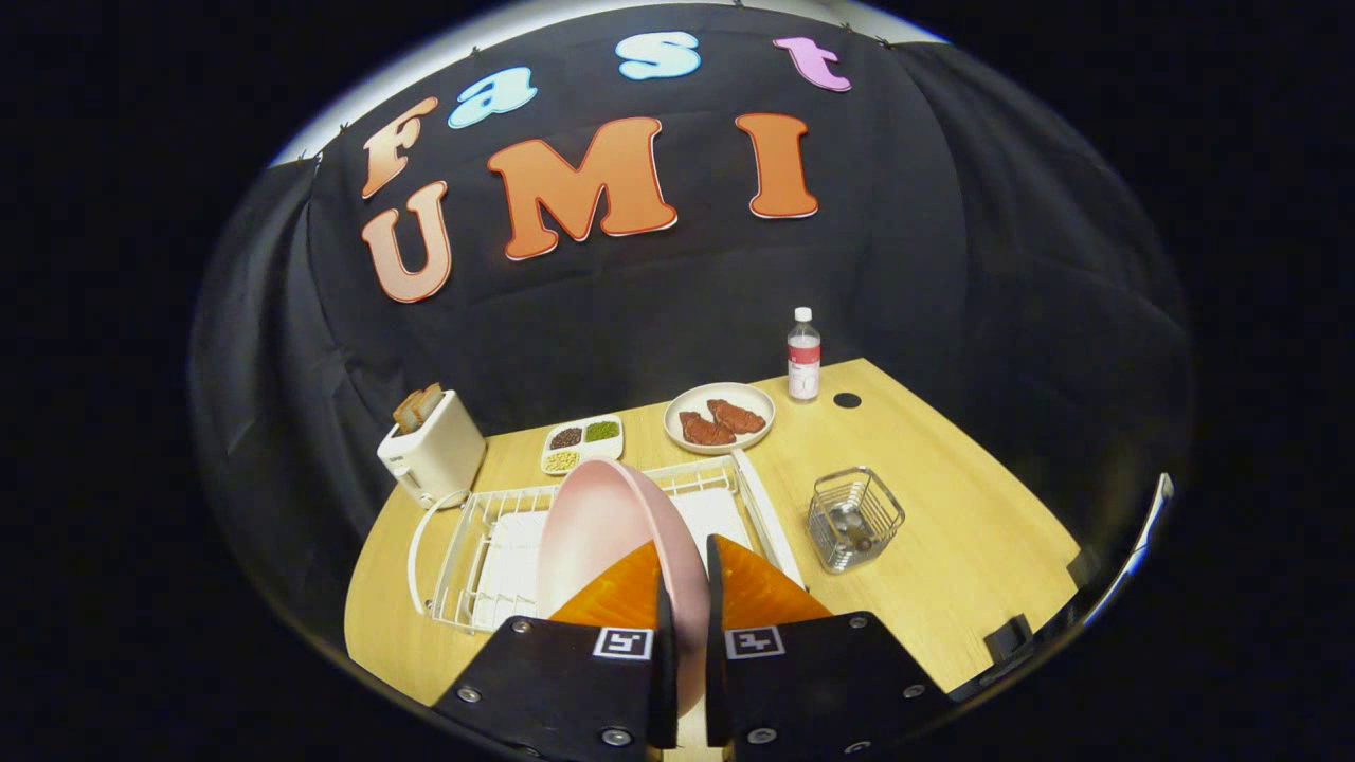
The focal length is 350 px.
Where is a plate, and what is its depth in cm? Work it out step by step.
Pixel: (741, 395)
Opposite edges: (664, 418), (774, 418)
Apparent size = 774 - 664 = 110 px
Actual size ≈ 19.6 cm
Distance from the camera = focal length * actual size / apparent size = 350 * 19.6 / 110 = 62.4 cm
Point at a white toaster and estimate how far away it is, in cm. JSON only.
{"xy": [430, 456], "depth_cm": 42.0}
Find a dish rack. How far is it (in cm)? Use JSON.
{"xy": [495, 536], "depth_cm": 40.8}
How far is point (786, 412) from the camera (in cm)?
61.6
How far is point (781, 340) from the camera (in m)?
0.743
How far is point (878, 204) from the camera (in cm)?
57.9
